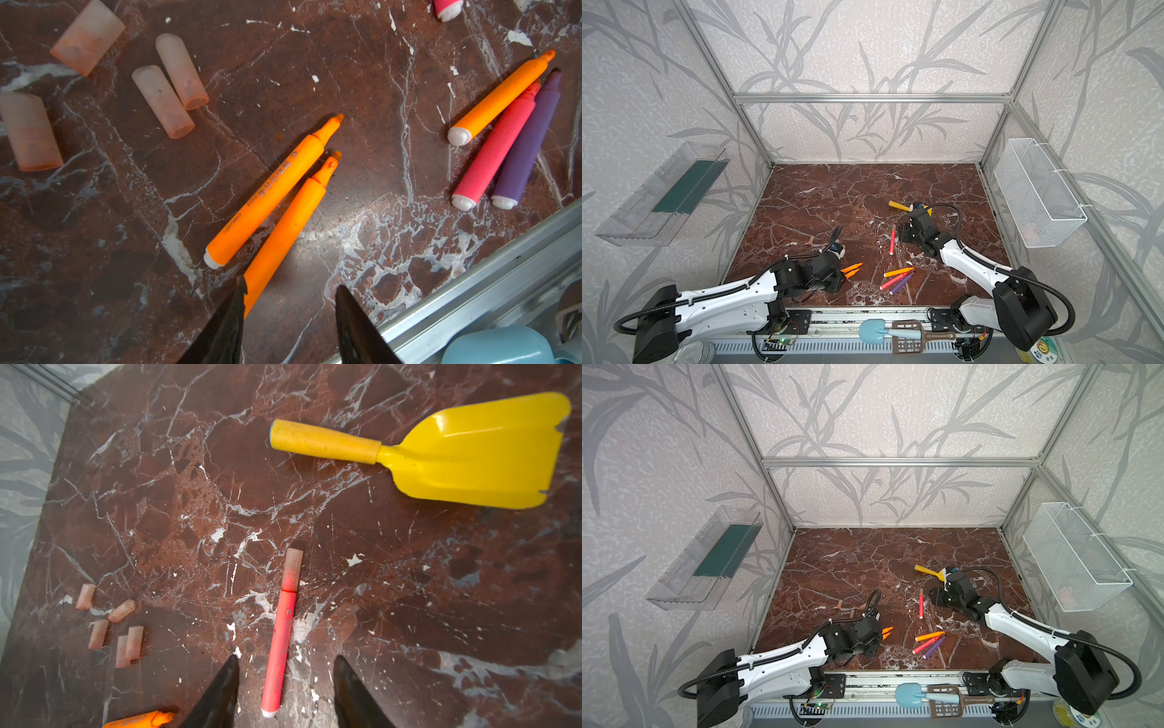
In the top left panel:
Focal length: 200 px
1. In this camera frame, is the purple pen near (529, 146) above or below where the gripper is pointing, i.e. should it move up or down? Answer in a sentence.
In this camera frame, the fingers aim at the purple pen near (529, 146) once they move up.
2. Depth reading at the purple pen near (529, 146)? Answer in a sentence.
In camera coordinates, the purple pen near (529, 146) has a depth of 16.4 centimeters.
3. hmm, the purple pen near (529, 146)... left of my hand or right? Answer in a sentence.
In this image, the purple pen near (529, 146) sits on the gripper's right.
